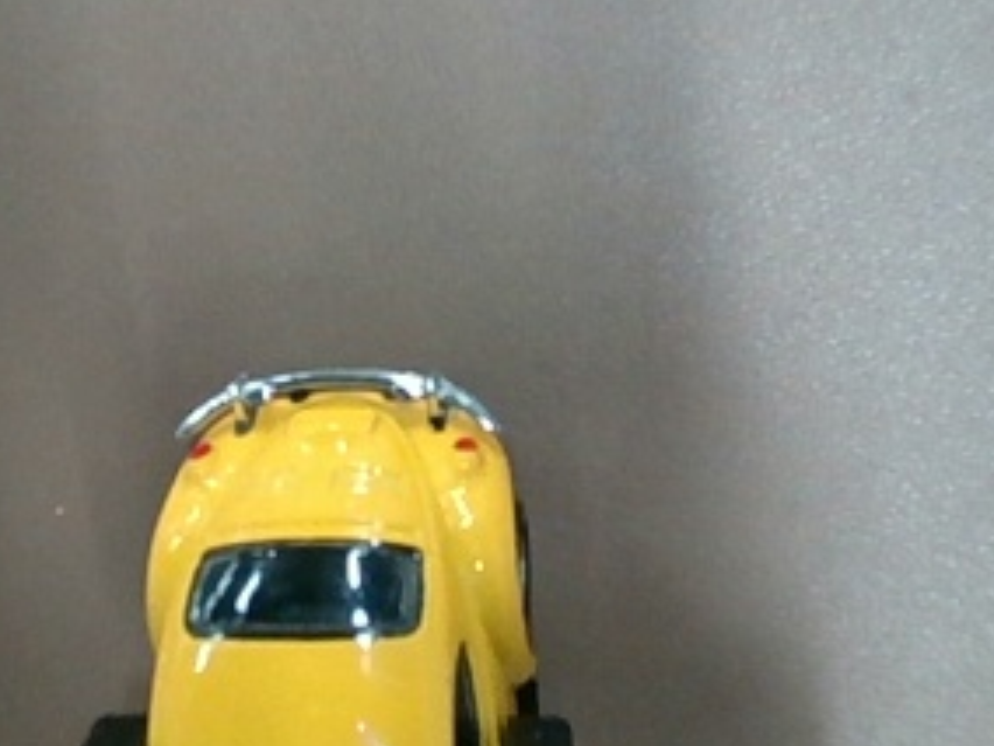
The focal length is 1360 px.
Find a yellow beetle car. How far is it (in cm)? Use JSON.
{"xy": [337, 569], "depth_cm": 13.9}
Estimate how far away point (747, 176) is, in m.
0.171
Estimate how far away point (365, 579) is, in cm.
13.9
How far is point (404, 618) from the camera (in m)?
0.138
